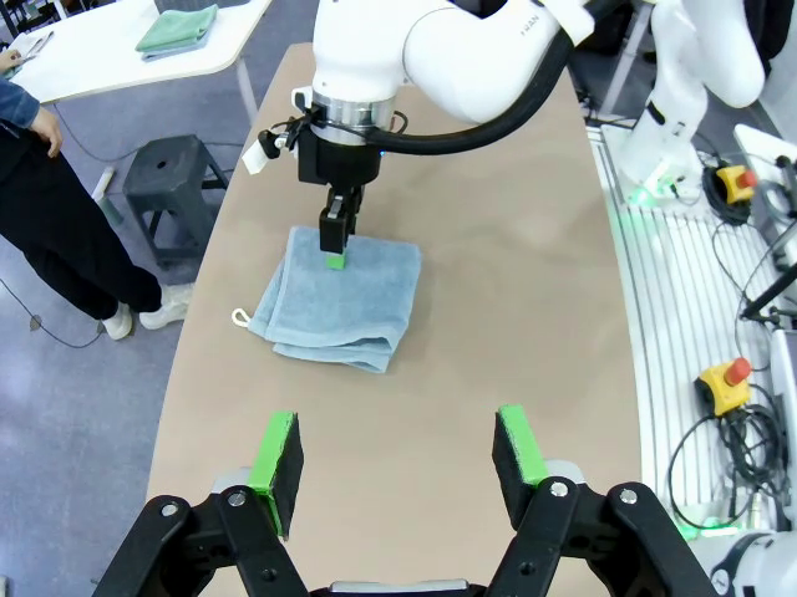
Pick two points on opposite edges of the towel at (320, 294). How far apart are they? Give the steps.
True size: about 19.2 cm
Opposite edges: (268, 286), (409, 310)
Size in the image = sqrt((409 - 268)^2 + (310 - 286)^2) = 143 px
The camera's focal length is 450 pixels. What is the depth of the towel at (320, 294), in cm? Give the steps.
Distance = focal length * true size / size in the image = 450 * 19.2 / 143 = 60.4 cm
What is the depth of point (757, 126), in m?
2.12
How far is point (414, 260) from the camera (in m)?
0.59
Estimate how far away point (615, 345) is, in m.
0.55
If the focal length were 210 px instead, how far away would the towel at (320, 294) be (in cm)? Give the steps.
Distance = focal length * true size / size in the image = 210 * 19.2 / 143 = 28.2 cm
